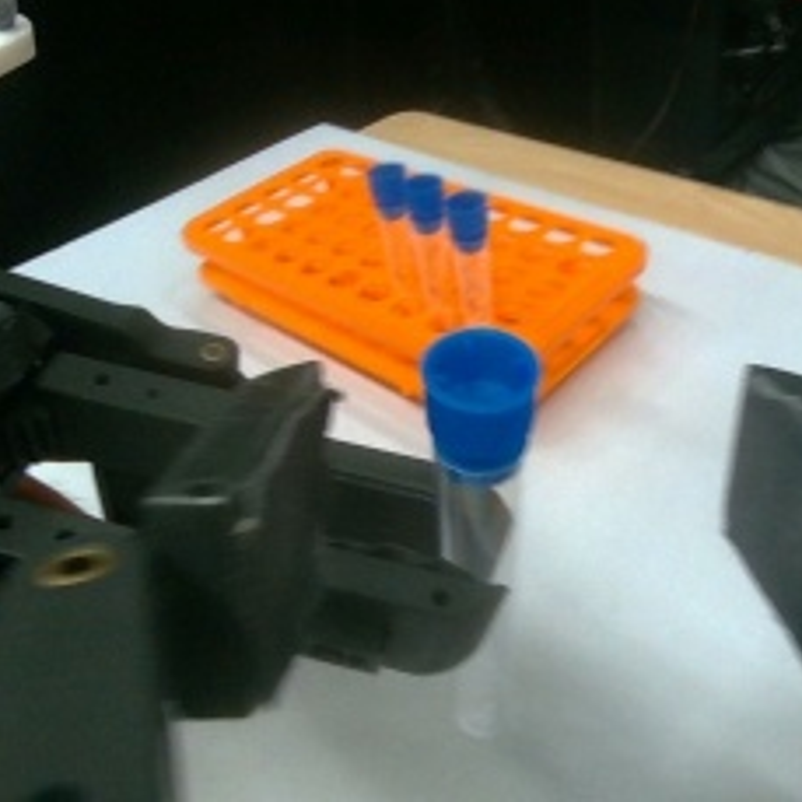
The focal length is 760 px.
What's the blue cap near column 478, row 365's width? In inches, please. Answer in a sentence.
The blue cap near column 478, row 365 has a width of 0.5 in.
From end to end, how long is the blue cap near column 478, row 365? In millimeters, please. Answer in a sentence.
Measured end to end, the blue cap near column 478, row 365 is approximately 20 mm.
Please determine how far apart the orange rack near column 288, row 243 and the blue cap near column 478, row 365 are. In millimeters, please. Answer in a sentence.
Between the orange rack near column 288, row 243 and the blue cap near column 478, row 365, the distance is 331 mm.
